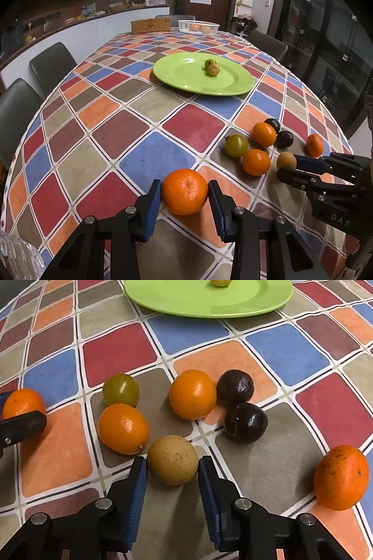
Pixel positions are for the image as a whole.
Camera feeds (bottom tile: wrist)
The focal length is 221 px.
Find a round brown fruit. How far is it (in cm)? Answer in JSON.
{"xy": [173, 460], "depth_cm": 11.2}
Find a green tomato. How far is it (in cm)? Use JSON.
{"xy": [120, 390], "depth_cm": 15.0}
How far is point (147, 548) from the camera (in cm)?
11.0
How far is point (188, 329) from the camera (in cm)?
21.2
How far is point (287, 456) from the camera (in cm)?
13.2
